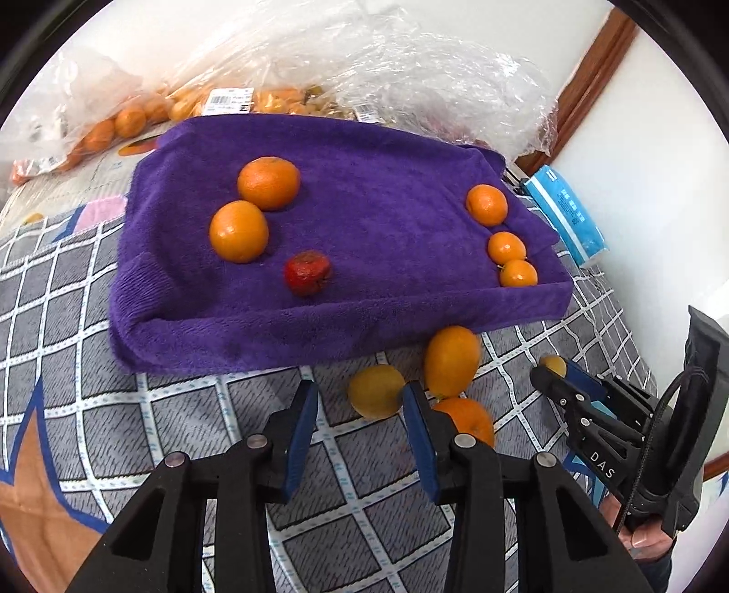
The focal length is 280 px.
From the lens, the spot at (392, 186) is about 232 mm away.
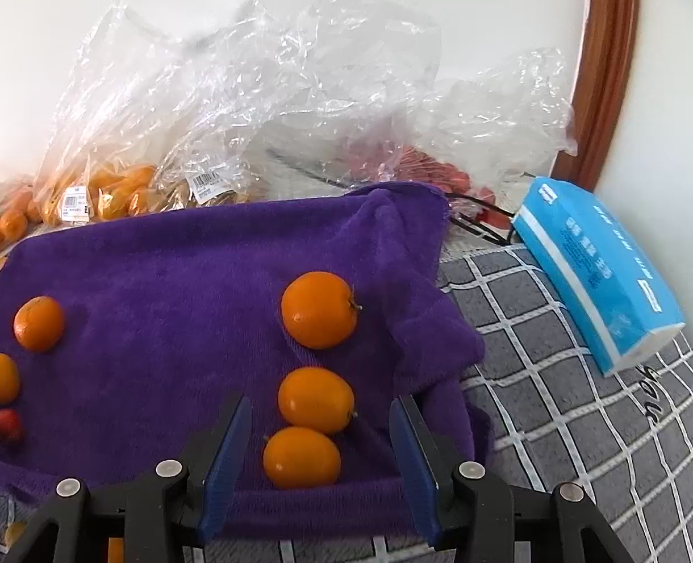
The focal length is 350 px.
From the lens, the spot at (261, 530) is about 112 mm away.
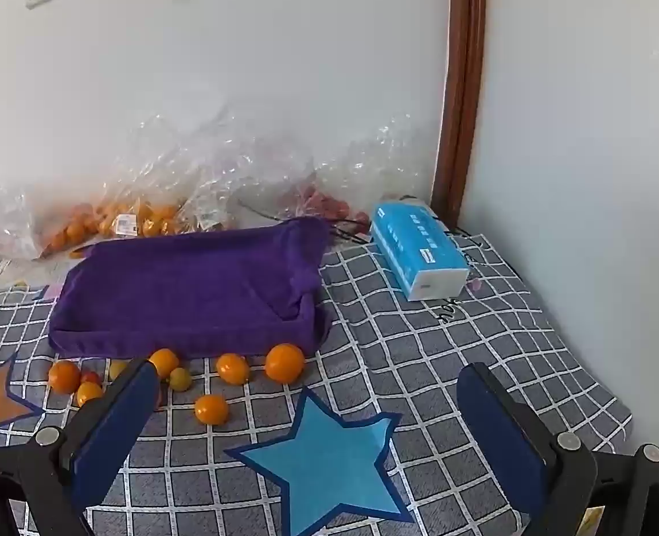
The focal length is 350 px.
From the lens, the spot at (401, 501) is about 255 mm away.
